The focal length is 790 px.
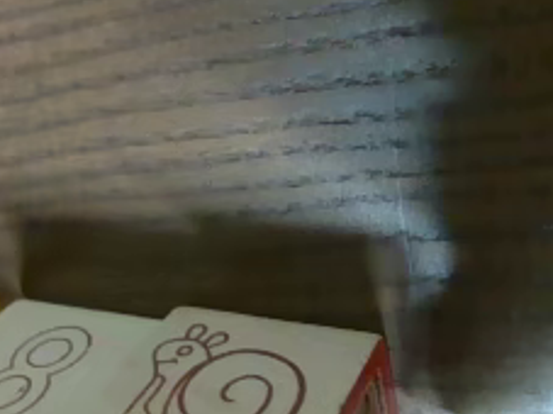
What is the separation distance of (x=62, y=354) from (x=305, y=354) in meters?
0.036

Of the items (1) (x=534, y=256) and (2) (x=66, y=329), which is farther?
(2) (x=66, y=329)

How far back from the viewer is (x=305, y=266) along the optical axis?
9.8 centimetres

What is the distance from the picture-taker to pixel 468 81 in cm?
7.5

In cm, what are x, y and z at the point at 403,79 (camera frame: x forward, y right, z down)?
(7.9, 1.3, -1.3)

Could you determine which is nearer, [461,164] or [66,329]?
[461,164]

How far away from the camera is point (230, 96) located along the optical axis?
91 mm

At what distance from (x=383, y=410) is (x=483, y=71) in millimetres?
45

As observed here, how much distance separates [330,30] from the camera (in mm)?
80

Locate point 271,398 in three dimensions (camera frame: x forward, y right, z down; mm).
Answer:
(92, 0, 22)

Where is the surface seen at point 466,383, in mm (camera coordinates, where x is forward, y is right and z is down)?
(95, 24, 22)

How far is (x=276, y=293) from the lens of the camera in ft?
0.336

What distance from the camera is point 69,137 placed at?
0.345 feet

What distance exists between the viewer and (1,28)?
10.1 cm

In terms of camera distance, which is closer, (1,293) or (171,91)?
(171,91)

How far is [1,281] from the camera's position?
128 mm

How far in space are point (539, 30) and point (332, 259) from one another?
1.50 inches

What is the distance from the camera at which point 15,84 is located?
0.343ft

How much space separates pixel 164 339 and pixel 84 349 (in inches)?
0.53

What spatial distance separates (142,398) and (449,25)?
0.057 m
